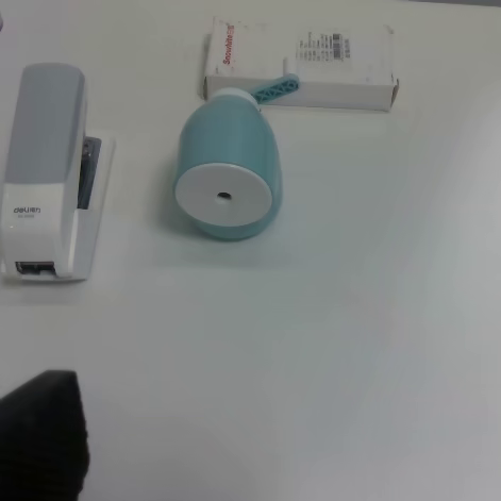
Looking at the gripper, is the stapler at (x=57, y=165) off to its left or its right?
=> Left for the stapler at (x=57, y=165).
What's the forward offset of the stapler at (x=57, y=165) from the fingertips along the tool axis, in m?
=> 0.29 m.
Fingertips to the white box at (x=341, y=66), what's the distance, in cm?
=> It's 45 cm.
